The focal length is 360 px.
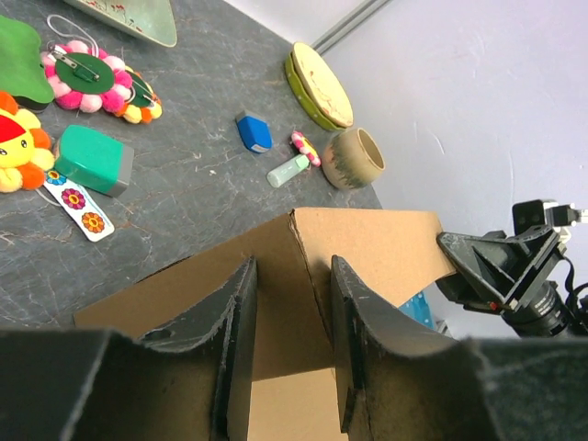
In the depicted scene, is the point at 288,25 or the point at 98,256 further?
the point at 288,25

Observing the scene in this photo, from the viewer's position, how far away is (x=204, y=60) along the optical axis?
1.599 feet

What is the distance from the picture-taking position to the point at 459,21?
29.33 inches

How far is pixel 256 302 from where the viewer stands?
137 millimetres

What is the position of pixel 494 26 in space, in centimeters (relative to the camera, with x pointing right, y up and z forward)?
(39.3, 39.2, 71.4)

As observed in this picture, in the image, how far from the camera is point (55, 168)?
10.11 inches

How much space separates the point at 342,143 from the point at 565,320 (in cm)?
38.6

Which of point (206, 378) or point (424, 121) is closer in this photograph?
point (206, 378)

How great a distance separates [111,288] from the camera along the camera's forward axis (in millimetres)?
258

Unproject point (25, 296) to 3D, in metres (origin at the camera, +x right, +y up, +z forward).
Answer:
(-0.165, -0.045, 0.215)

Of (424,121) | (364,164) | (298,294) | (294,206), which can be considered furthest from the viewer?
(424,121)

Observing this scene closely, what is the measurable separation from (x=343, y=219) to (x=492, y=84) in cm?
71.4

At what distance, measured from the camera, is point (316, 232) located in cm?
15.2

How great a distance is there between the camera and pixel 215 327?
0.260ft

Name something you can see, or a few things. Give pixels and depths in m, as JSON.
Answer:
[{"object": "cardboard", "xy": [367, 239], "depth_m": 0.196}]

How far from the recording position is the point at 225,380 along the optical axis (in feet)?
0.275

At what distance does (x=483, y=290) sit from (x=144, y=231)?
0.308 meters

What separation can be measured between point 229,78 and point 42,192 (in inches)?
13.41
